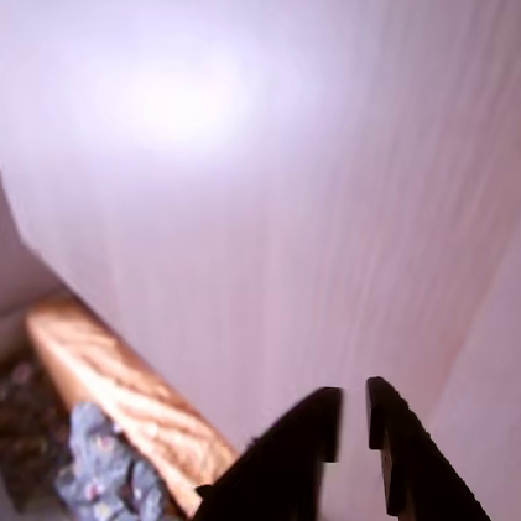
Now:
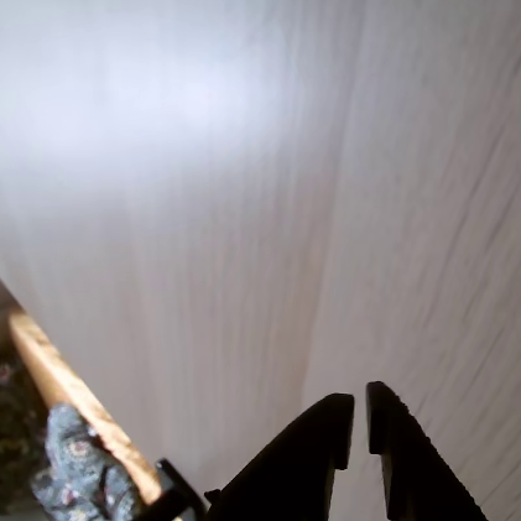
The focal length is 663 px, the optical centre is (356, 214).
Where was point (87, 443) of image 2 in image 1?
[113, 439]
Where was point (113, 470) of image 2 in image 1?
[140, 464]
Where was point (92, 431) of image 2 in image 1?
[116, 427]
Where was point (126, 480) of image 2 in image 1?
[153, 474]
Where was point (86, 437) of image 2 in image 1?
[111, 433]
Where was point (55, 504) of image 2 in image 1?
[78, 499]
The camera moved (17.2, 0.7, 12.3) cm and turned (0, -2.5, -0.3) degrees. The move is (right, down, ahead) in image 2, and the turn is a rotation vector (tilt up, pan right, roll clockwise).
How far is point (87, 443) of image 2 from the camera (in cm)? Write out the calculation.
Same point in image 1: (113, 439)
Lens distortion: small
Without the rotation = (113, 439) rotated by (0, 2.5, 0.3) degrees = (144, 434)
Parallax in x = 144 − 87 = 57 px
Pixels from centre = 144 − 356 = -212 px
Depth = (focal length × move right − pixels from centre × move ahead) ÷ parallax = (663 × 17.2 − (-212) × 12.3) ÷ 57 = (11403.6 − (-2607.6)) ÷ 57 = 14011.2 ÷ 57 = 245.8 cm
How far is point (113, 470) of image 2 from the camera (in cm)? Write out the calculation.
Same point in image 1: (140, 464)
Lens distortion: small
Without the rotation = (140, 464) rotated by (0, 2.5, 0.3) degrees = (170, 460)
Parallax in x = 170 − 113 = 57 px
Pixels from centre = 170 − 356 = -186 px
Depth = (focal length × move right − pixels from centre × move ahead) ÷ parallax = (663 × 17.2 − (-186) × 12.3) ÷ 57 = (11403.6 − (-2287.8)) ÷ 57 = 13691.4 ÷ 57 = 240.2 cm
